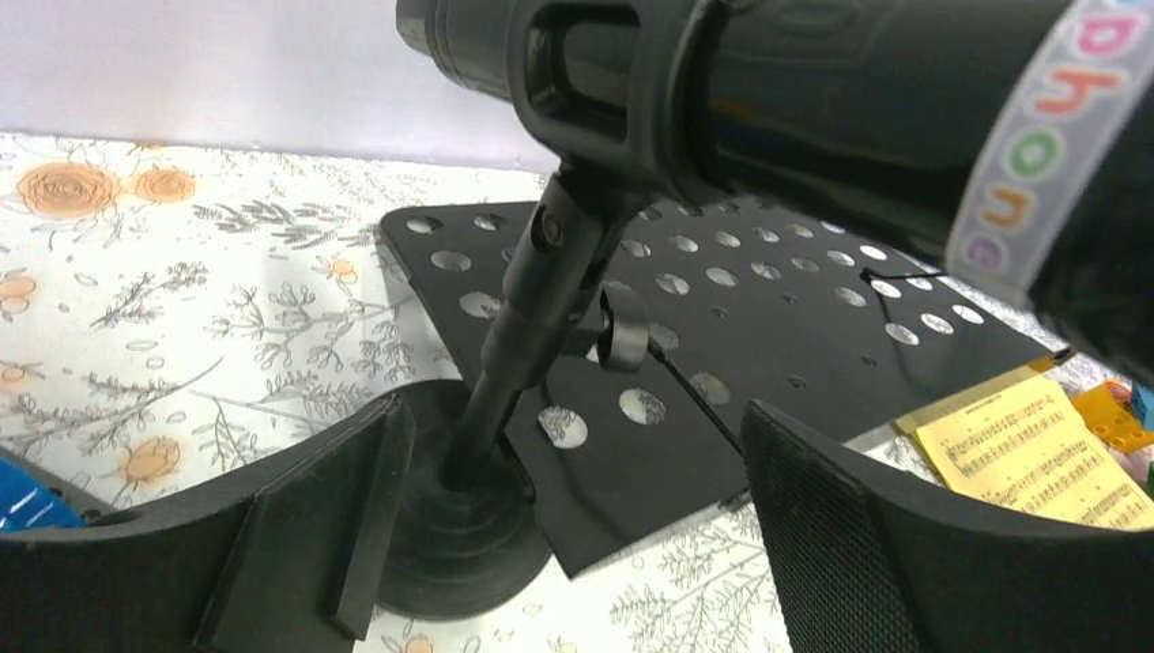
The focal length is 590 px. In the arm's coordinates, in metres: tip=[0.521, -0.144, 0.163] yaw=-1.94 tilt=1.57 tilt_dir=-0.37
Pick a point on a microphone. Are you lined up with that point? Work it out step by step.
Microphone: at (817, 97)
Going straight down, the gripper lands at: (571, 406)
Error right in the picture ≈ 0.002 m
Error up in the picture ≈ -0.007 m (measured in the arm's xy plane; from this camera angle, the point appears above the landing spot)
Picture right, in the arm's axes = (cos(yaw), sin(yaw)) = (cos(-1.94), sin(-1.94)) = (-0.361, -0.933)
Picture up, in the arm's axes = (-sin(yaw), cos(yaw)) = (0.933, -0.361)
Move = error right * picture right + error up * picture up = 0.002 * (-0.361, -0.933) + (-0.007) * (0.933, -0.361) = (-0.007, 0.001) m
Goal = tip + move = (0.521, -0.144) + (-0.007, 0.001) = (0.514, -0.143) m
Distance to move = sqrt((-0.007)^2 + 0.001^2) = 0.007 m
Lined up (within 0.02 m)? 0.007 < 0.02, so yes
